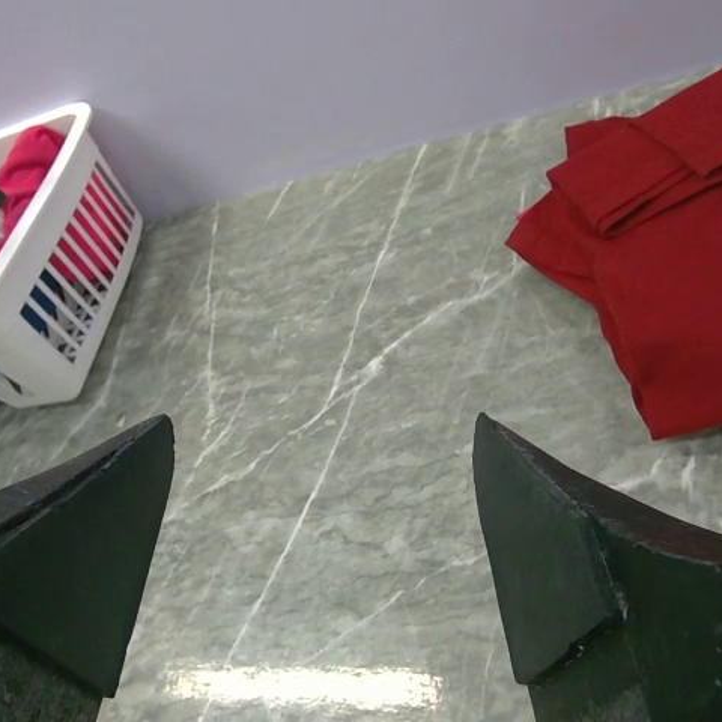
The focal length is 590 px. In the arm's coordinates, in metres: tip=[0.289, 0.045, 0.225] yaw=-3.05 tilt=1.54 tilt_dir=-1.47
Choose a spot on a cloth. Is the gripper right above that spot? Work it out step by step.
Cloth: pixel (671, 221)
Spot straight below the gripper: (491, 635)
Offset right in the picture ≈ 0.151 m
Offset up in the picture ≈ 0.207 m
Picture right, in the arm's axes = (cos(yaw), sin(yaw)) = (cos(-3.05), sin(-3.05)) = (-0.996, -0.091)
Picture up, in the arm's axes = (-sin(yaw), cos(yaw)) = (0.091, -0.996)
Move = offset right × picture right + offset up × picture up = 0.151 × (-0.996, -0.091) + 0.207 × (0.091, -0.996) = (-0.132, -0.220) m
New position = tip + move = (0.289, 0.045) + (-0.132, -0.220) = (0.157, -0.175) m
Length of the move = √((-0.132)² + (-0.220)²) = 0.257 m
Lined up (within 0.02 m)? 0.257 ≥ 0.02, so no
